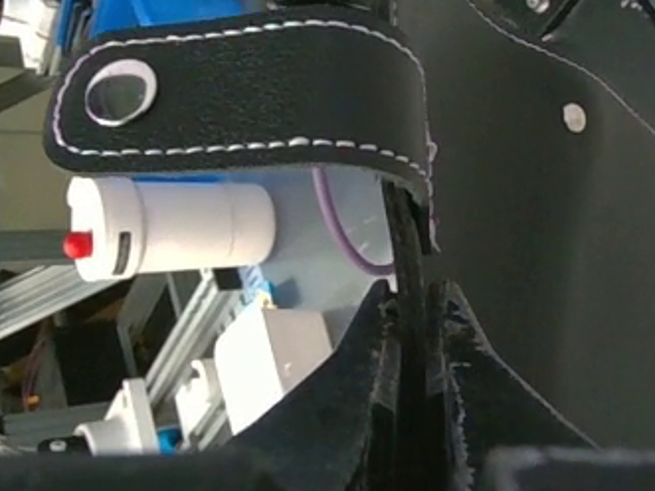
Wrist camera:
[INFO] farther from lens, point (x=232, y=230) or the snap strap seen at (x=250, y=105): point (x=232, y=230)
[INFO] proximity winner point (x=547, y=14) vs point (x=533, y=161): point (x=533, y=161)
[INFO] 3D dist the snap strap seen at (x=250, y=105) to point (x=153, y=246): 63.8 cm
